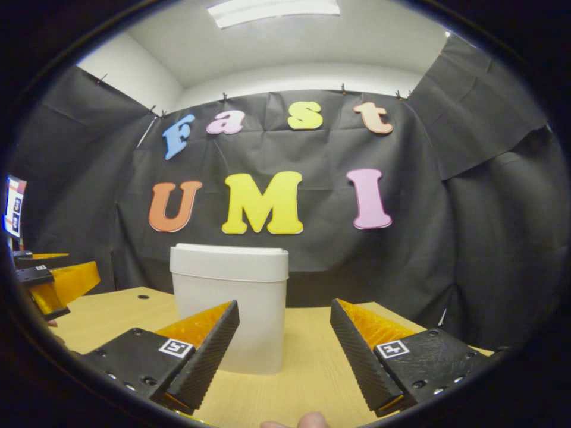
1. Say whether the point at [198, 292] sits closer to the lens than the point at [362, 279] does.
Yes.
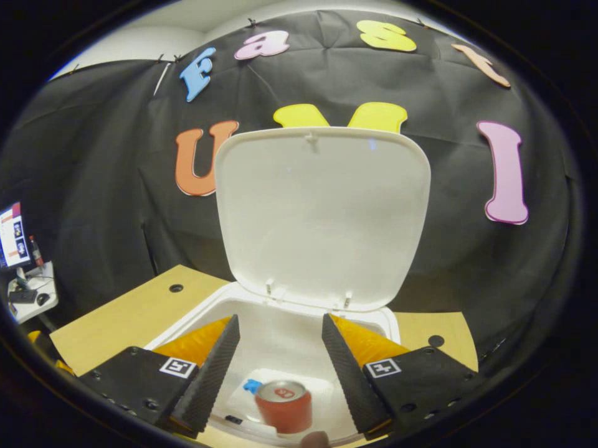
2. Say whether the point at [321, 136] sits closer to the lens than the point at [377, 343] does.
No.
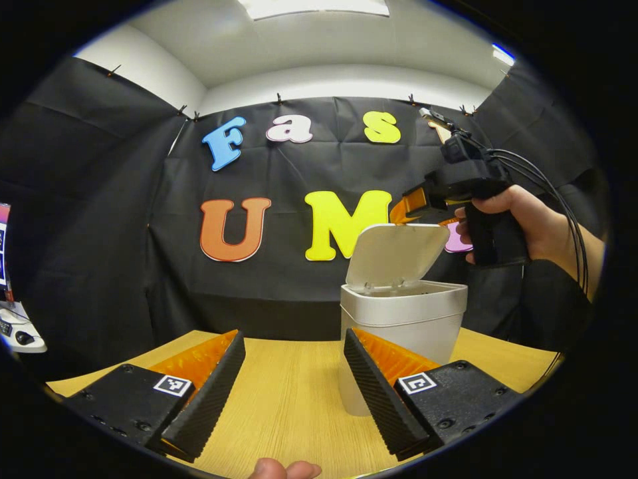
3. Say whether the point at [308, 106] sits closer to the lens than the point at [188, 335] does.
No.
